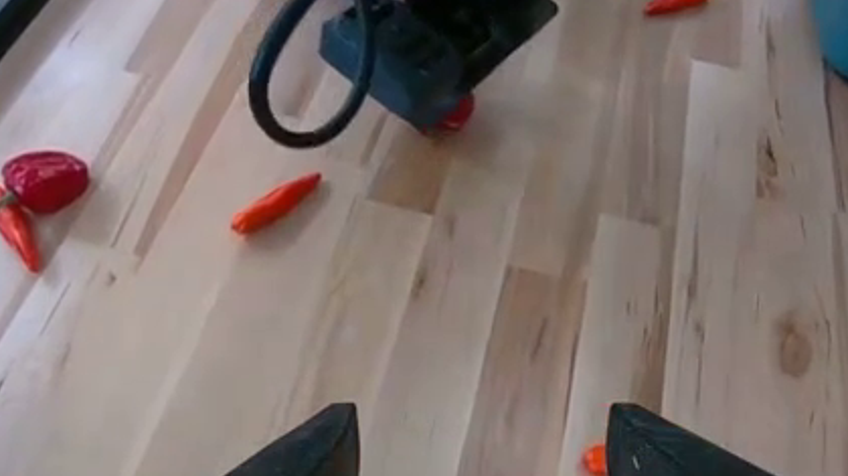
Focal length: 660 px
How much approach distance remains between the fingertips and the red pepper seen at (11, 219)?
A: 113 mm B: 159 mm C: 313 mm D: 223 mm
D
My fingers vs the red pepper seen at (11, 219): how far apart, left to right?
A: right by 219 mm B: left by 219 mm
B
